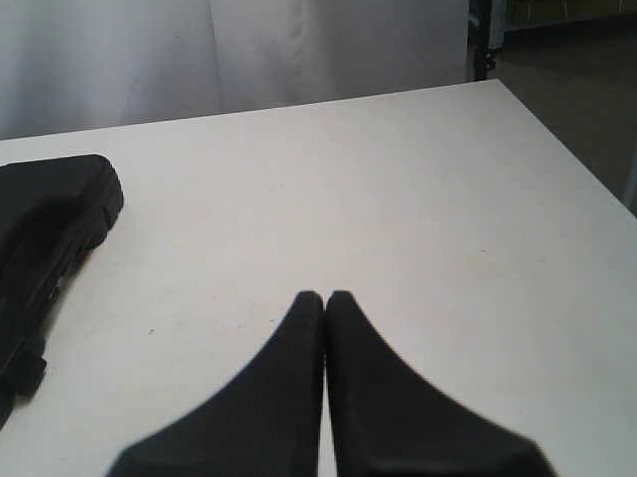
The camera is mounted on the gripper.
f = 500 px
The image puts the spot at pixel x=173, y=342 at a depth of 35.7 centimeters.
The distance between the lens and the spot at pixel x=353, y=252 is 41.3 centimeters.
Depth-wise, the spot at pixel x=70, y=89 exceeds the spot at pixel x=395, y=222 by 31.8 centimeters.
